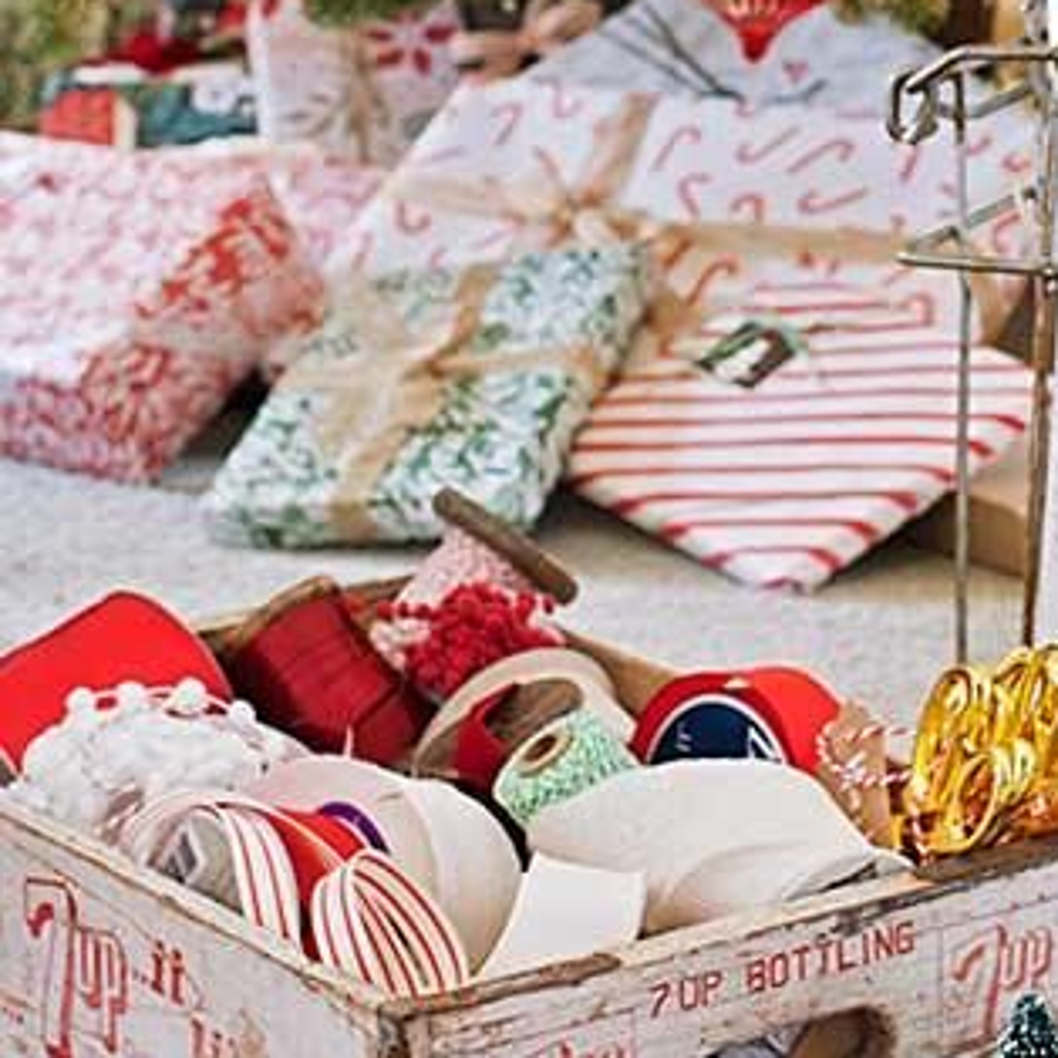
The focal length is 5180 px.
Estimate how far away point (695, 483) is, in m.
2.99
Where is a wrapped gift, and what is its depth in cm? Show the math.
Position in the image: (793, 422)
Endpoints: (571, 473), (1029, 372)
Size in the image = √((1029 - 571)² + (473 - 372)²) = 469 px
True size ≈ 27.5 cm
Depth = focal length × true size / size in the image = 5180 × 27.5 / 469 = 303.7 cm
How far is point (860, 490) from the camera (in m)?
2.95
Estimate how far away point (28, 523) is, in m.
3.05
